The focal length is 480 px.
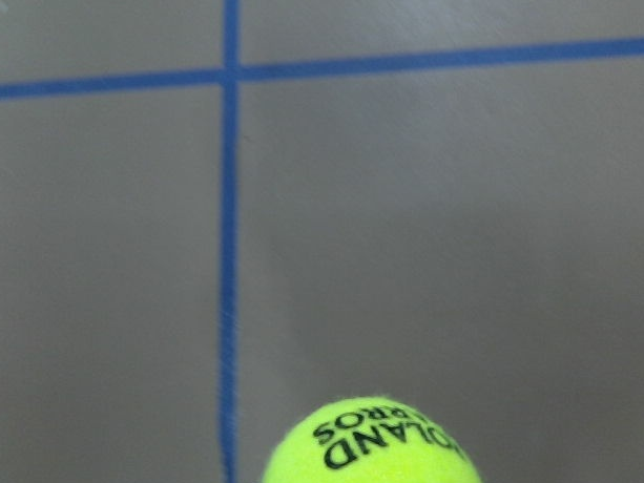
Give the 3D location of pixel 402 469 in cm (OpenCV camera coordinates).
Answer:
(2.1, 6.0, 12.7)

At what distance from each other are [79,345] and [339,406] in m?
0.200

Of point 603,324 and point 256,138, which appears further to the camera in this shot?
point 256,138

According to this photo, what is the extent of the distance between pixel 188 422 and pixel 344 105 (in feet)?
0.655

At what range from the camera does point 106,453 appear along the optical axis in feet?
0.910

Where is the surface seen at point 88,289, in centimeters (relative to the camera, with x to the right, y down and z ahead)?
(-13.9, 2.8, 29.0)

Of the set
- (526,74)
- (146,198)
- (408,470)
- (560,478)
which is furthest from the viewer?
(146,198)

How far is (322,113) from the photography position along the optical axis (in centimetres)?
28.0

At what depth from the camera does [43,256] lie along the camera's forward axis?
0.975 feet

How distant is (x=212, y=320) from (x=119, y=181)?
0.103m

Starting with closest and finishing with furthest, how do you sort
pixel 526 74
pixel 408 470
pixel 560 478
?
pixel 408 470 → pixel 560 478 → pixel 526 74

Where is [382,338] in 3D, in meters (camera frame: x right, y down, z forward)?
(0.033, 0.052, 0.260)

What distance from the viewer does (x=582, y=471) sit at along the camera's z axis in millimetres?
237

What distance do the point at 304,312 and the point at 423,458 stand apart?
14.4 cm

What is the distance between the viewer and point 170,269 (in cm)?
28.4

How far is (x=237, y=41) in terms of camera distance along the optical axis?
293 mm

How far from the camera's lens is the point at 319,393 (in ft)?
0.859

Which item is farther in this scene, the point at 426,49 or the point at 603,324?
the point at 426,49

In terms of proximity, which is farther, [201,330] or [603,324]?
[201,330]

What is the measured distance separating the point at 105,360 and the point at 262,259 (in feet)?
0.360

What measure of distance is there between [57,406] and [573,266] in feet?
0.983

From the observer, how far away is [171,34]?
300 millimetres

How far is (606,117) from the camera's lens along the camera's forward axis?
0.838 ft
